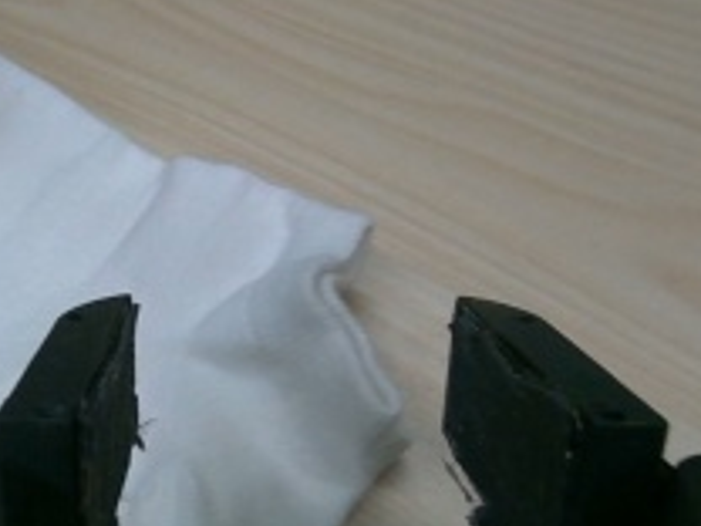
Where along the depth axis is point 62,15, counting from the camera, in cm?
It's about 23.7cm away.
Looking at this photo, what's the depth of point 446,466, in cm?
The camera is 14.8cm from point 446,466.
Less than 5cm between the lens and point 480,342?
no
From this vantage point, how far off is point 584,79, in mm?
Roughly 220mm from the viewpoint.
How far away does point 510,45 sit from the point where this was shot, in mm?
That's 229mm.
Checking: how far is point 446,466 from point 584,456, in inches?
The distance is about 3.1in.
